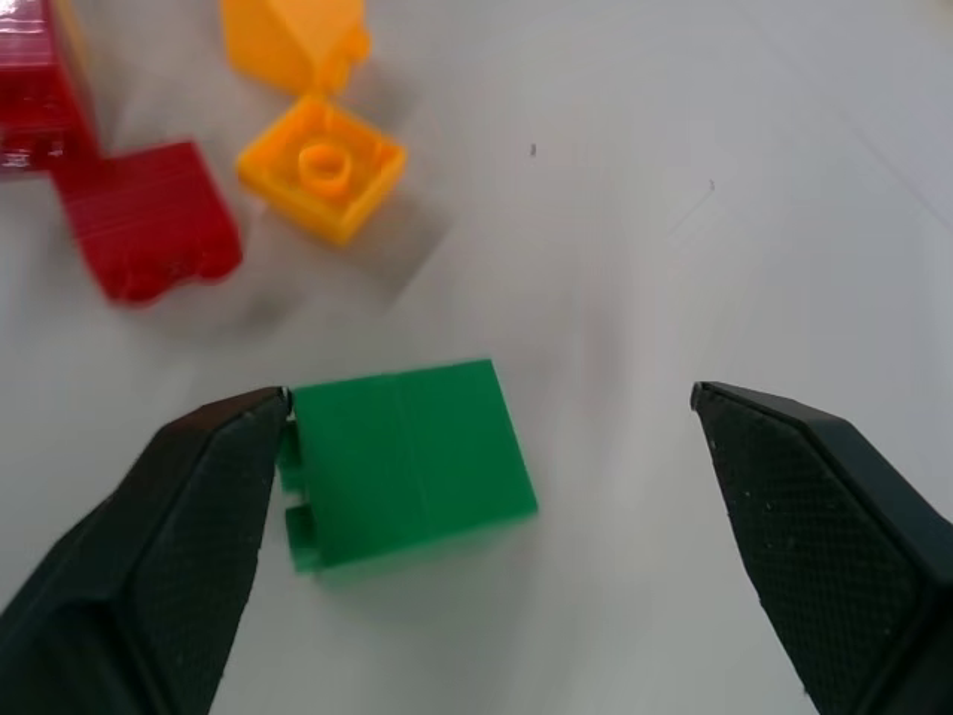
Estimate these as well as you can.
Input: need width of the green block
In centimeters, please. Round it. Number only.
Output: 4
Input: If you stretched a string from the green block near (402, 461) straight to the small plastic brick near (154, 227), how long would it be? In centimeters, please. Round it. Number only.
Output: 8
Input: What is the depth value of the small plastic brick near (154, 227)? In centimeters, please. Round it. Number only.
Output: 13
